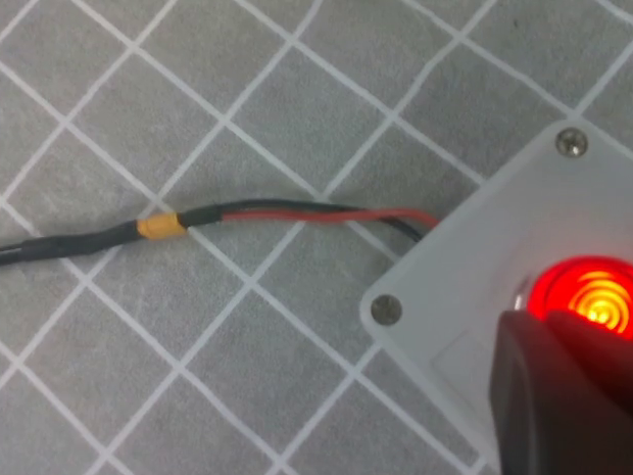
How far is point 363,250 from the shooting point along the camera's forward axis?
22.4 cm

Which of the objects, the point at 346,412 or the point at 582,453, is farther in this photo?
the point at 346,412

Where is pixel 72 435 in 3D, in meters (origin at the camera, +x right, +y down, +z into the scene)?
(-0.090, 0.073, 0.228)

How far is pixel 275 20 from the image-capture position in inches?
9.65

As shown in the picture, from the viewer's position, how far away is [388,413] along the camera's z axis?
0.21m

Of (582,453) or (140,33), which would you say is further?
(140,33)

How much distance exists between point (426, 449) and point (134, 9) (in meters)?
0.20

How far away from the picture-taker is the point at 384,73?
0.23 m

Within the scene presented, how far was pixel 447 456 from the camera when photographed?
208 millimetres

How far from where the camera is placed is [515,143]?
0.22m

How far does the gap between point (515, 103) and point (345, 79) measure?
6.3cm

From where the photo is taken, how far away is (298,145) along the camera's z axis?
0.23 metres

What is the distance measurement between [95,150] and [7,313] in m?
0.07

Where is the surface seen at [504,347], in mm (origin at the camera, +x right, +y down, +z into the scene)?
(34, 20, 113)

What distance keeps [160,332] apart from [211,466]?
52 millimetres

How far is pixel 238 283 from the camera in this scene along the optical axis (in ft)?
0.75

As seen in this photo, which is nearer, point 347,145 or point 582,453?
point 582,453

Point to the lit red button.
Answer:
(588, 290)
